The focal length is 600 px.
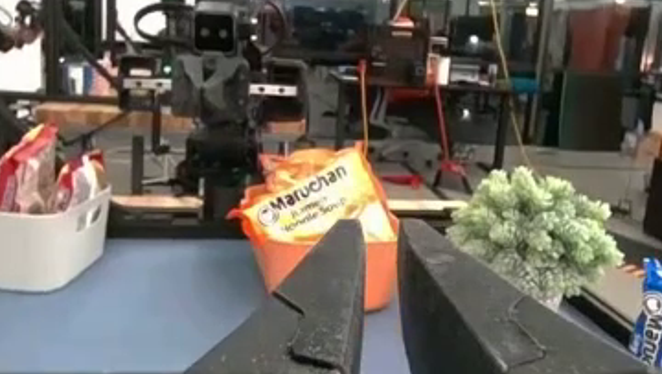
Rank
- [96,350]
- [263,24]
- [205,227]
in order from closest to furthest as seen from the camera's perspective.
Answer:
1. [96,350]
2. [263,24]
3. [205,227]

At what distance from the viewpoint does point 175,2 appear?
0.626 metres

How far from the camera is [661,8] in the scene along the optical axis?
4956 mm

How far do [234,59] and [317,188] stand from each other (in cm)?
15.4

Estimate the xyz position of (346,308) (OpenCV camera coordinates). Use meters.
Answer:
(0.002, 0.014, 0.073)

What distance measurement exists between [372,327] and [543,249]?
170mm

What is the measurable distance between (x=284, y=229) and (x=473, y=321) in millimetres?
486

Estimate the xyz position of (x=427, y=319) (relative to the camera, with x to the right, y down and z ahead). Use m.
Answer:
(0.013, 0.018, 0.085)

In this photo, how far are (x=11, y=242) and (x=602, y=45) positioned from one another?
5.341 metres

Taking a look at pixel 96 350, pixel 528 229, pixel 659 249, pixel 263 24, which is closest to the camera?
pixel 96 350

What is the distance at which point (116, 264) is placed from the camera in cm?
66.3

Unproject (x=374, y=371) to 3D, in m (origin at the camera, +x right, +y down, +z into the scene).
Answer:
(0.035, 0.148, 0.494)

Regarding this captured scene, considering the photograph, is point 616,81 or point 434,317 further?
point 616,81

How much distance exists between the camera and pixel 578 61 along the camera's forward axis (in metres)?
5.061

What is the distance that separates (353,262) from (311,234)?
18.49 inches

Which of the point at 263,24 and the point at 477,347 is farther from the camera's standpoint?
the point at 263,24

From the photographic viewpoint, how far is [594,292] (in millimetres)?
676

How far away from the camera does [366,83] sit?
4.263 metres

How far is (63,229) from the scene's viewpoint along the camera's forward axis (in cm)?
57.5

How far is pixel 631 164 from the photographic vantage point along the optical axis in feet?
17.438

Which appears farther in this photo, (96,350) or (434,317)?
(96,350)

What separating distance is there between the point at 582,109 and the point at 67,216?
5461mm

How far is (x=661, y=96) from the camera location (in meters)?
5.235
